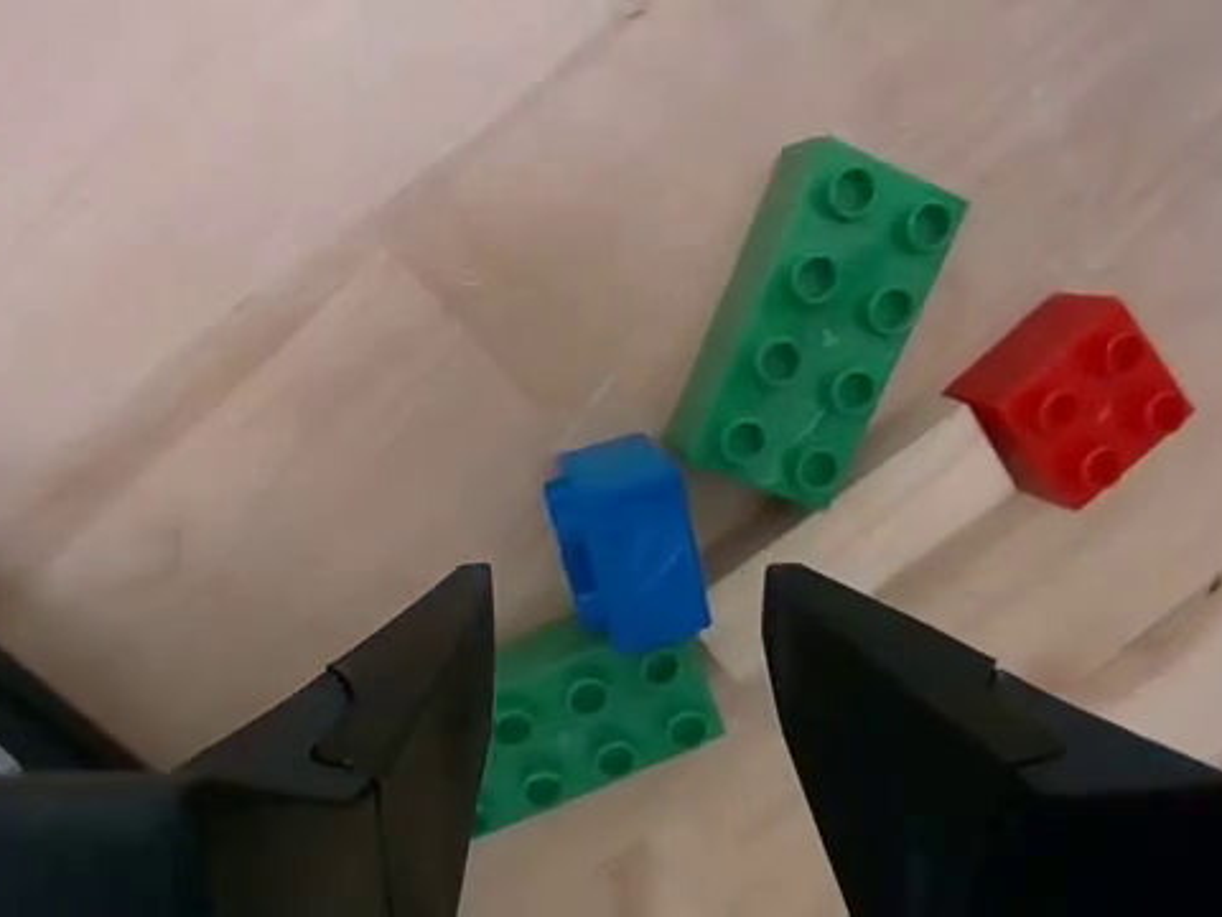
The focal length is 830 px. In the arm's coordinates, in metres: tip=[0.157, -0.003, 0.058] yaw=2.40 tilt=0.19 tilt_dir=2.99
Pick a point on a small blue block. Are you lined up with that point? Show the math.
Small blue block: at (630, 541)
Where the gripper would land: (565, 518)
Error right in the picture ≈ 0.011 m
Error up in the picture ≈ -0.003 m
Picture right, in the arm's axes = (cos(yaw), sin(yaw)) = (cos(2.40), sin(2.40)) = (-0.737, 0.675)
Picture up, in the arm's axes = (-sin(yaw), cos(yaw)) = (-0.675, -0.737)
Move = error right · picture right + error up · picture up = 0.011 · (-0.737, 0.675) + (-0.003) · (-0.675, -0.737) = (-0.006, 0.010) m
Target = tip + move = (0.157, -0.003) + (-0.006, 0.010) = (0.151, 0.007) m
Distance to move = √((-0.006)² + 0.010²) = 0.012 m
Lined up (within 0.02 m)? 0.012 < 0.02, so yes
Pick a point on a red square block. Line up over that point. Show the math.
Red square block: at (1070, 396)
Where the gripper would land: (565, 518)
Error right in the picture ≈ 0.102 m
Error up in the picture ≈ 0.019 m
Picture right, in the arm's axes = (cos(yaw), sin(yaw)) = (cos(2.40), sin(2.40)) = (-0.737, 0.675)
Picture up, in the arm's axes = (-sin(yaw), cos(yaw)) = (-0.675, -0.737)
Move = error right · picture right + error up · picture up = 0.102 · (-0.737, 0.675) + 0.019 · (-0.675, -0.737) = (-0.088, 0.055) m
Target = tip + move = (0.157, -0.003) + (-0.088, 0.055) = (0.069, 0.052) m
Distance to move = √((-0.088)² + 0.055²) = 0.104 m
Lined up before moving (within 0.02 m)? 0.104 ≥ 0.02, so no
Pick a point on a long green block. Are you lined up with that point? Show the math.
Long green block: at (821, 322)
Where the gripper would land: (565, 518)
Error right in the picture ≈ 0.049 m
Error up in the picture ≈ 0.034 m
Picture right, in the arm's axes = (cos(yaw), sin(yaw)) = (cos(2.40), sin(2.40)) = (-0.737, 0.675)
Picture up, in the arm's axes = (-sin(yaw), cos(yaw)) = (-0.675, -0.737)
Move = error right · picture right + error up · picture up = 0.049 · (-0.737, 0.675) + 0.034 · (-0.675, -0.737) = (-0.059, 0.008) m
Target = tip + move = (0.157, -0.003) + (-0.059, 0.008) = (0.098, 0.005) m
Distance to move = √((-0.059)² + 0.008²) = 0.060 m
Lined up (within 0.02 m)? 0.060 ≥ 0.02, so no
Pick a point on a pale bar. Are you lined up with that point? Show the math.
Pale bar: at (882, 510)
Where the gripper would land: (565, 518)
Error right in the picture ≈ 0.068 m
Error up in the picture ≈ -0.005 m
Picture right, in the arm's axes = (cos(yaw), sin(yaw)) = (cos(2.40), sin(2.40)) = (-0.737, 0.675)
Picture up, in the arm's axes = (-sin(yaw), cos(yaw)) = (-0.675, -0.737)
Move = error right · picture right + error up · picture up = 0.068 · (-0.737, 0.675) + (-0.005) · (-0.675, -0.737) = (-0.047, 0.050) m
Target = tip + move = (0.157, -0.003) + (-0.047, 0.050) = (0.110, 0.047) m
Distance to move = √((-0.047)² + 0.050²) = 0.069 m
Lined up (within 0.02 m)? 0.069 ≥ 0.02, so no
